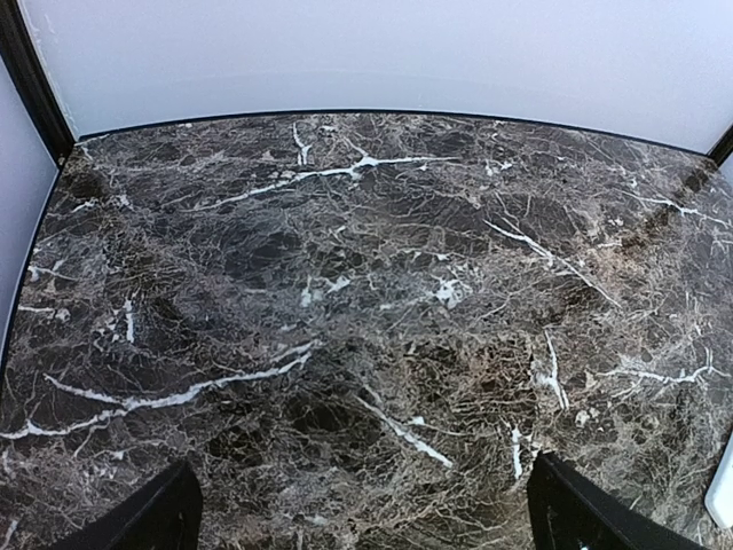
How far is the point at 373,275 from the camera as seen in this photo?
0.33 metres

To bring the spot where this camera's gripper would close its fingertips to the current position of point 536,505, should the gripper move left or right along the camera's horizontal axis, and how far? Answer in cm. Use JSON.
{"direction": "right", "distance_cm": 4.6}

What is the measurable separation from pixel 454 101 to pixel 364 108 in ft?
0.39

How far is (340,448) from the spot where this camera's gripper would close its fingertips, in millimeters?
174

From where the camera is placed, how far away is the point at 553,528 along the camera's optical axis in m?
0.08

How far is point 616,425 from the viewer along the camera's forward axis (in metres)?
0.27

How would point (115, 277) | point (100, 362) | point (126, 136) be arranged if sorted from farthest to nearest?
point (126, 136)
point (115, 277)
point (100, 362)

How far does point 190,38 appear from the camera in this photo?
1.138 feet

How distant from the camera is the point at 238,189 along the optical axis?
1.186 ft

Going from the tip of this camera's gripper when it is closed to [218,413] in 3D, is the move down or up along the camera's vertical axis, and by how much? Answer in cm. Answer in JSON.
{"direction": "down", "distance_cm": 4.3}

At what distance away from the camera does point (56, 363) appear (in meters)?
0.25

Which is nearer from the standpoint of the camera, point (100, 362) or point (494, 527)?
point (494, 527)

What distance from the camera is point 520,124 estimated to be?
1.542 feet

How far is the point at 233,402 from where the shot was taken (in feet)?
0.86

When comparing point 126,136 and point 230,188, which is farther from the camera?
point 126,136

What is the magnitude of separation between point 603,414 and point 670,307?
0.582 ft

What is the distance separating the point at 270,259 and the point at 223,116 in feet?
0.71

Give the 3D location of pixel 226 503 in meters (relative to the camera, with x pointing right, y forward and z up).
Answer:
(-0.088, 0.224, -0.152)

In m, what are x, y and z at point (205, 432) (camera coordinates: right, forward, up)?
(-0.106, 0.248, -0.109)

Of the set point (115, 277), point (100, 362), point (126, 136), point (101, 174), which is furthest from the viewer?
point (126, 136)

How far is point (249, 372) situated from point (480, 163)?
12.82 inches

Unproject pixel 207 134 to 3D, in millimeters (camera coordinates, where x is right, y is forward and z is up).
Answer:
(-167, 400, 159)

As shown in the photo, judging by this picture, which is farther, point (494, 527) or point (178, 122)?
point (178, 122)

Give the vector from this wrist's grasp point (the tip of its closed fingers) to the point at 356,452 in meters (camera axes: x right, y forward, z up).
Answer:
(-0.003, 0.161, -0.067)

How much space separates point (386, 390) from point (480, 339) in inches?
3.50

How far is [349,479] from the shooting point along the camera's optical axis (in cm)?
24.3

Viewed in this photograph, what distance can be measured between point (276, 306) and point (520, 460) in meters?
0.22
